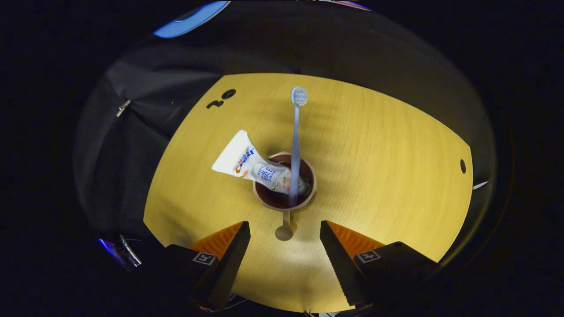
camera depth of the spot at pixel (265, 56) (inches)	11.9
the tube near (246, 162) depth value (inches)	5.7
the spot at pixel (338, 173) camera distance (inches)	10.1
